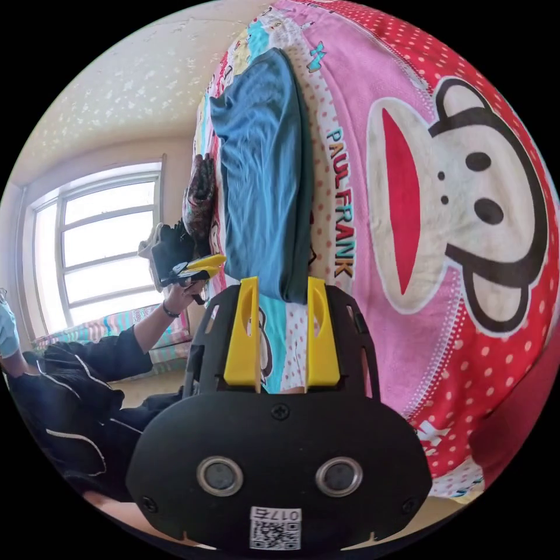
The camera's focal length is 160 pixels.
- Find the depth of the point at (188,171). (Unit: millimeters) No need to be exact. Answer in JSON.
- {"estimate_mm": 1238}
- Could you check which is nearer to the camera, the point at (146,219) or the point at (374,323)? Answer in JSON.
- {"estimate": "point at (374,323)"}
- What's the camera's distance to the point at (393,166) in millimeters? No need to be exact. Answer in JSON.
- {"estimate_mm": 100}
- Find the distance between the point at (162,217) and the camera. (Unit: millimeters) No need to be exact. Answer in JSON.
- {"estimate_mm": 1211}
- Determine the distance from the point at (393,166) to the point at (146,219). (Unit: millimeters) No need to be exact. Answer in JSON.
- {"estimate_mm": 1995}
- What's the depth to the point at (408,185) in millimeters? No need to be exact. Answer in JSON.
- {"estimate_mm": 95}
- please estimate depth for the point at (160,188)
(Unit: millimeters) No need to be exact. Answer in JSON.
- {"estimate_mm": 1146}
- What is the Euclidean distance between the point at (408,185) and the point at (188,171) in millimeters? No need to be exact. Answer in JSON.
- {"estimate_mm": 1839}
